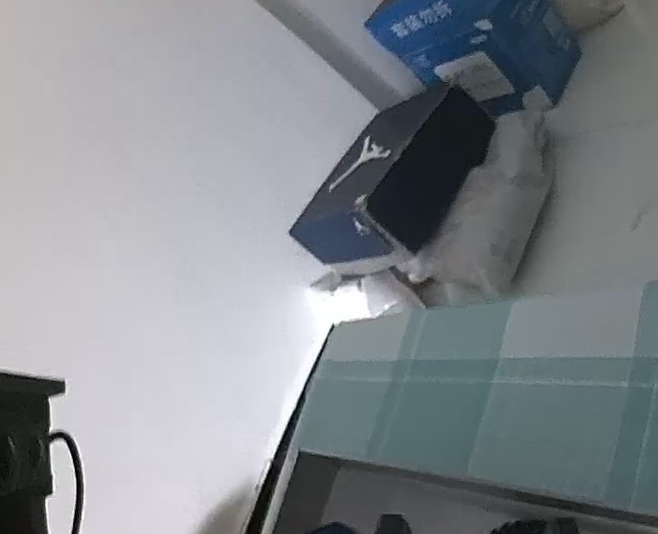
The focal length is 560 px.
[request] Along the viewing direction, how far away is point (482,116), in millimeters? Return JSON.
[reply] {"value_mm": 983}
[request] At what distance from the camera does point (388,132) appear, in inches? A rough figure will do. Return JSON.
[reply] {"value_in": 41}
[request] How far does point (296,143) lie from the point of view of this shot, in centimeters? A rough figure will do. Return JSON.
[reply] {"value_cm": 111}
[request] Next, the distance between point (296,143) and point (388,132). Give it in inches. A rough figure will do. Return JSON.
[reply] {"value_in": 8}
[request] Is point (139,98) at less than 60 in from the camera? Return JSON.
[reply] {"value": true}
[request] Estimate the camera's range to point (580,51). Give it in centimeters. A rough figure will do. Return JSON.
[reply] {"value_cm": 117}
